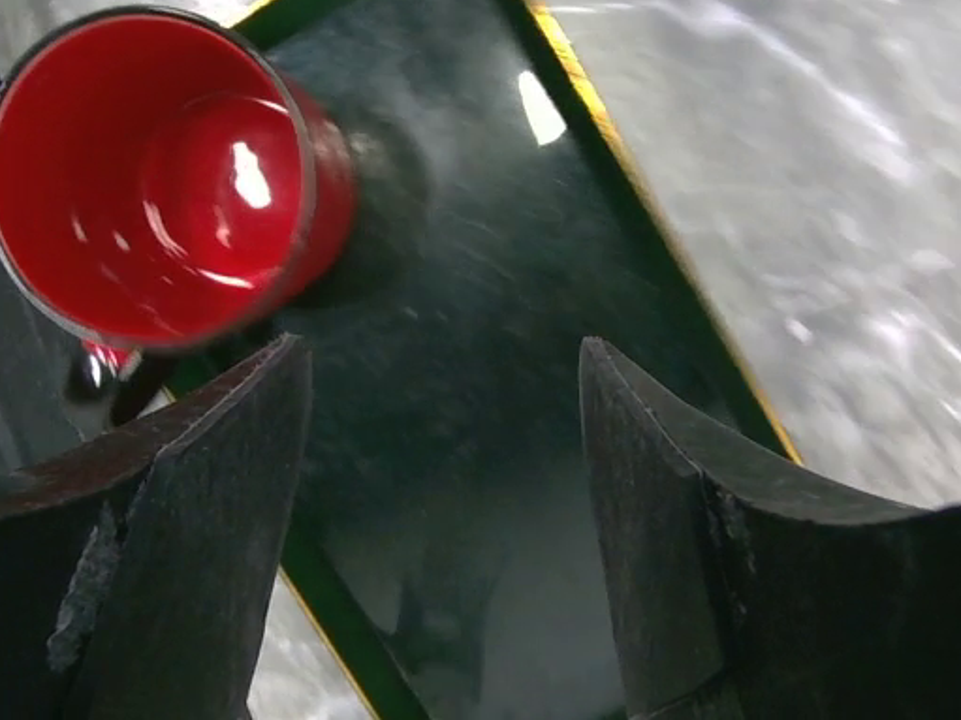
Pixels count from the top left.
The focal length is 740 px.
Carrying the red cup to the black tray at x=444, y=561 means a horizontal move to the right in the frame.
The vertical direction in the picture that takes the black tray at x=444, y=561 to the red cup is up.
